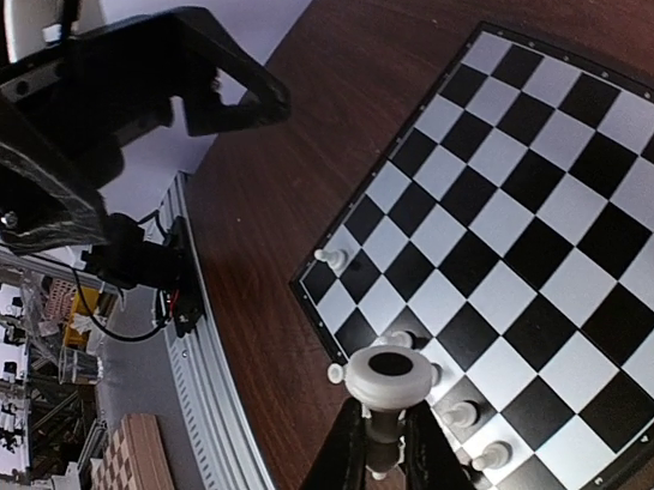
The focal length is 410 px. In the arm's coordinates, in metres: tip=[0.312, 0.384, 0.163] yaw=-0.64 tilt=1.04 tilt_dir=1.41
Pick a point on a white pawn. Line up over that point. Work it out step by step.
White pawn: pixel (496, 457)
Spot straight below the gripper: (546, 388)
Gap right in the picture ≈ -0.030 m
Gap up in the picture ≈ -0.036 m
Picture right, in the arm's axes = (cos(yaw), sin(yaw)) = (cos(-0.64), sin(-0.64)) = (0.802, -0.597)
Picture up, in the arm's axes = (-sin(yaw), cos(yaw)) = (0.597, 0.802)
Move = gap right * picture right + gap up * picture up = -0.030 * (0.802, -0.597) + (-0.036) * (0.597, 0.802) = (-0.046, -0.011) m
New position = tip + move = (0.312, 0.384) + (-0.046, -0.011) = (0.266, 0.373) m
Distance to move = sqrt((-0.046)^2 + (-0.011)^2) = 0.047 m
Already lined up (within 0.02 m)? 0.047 >= 0.02, so no
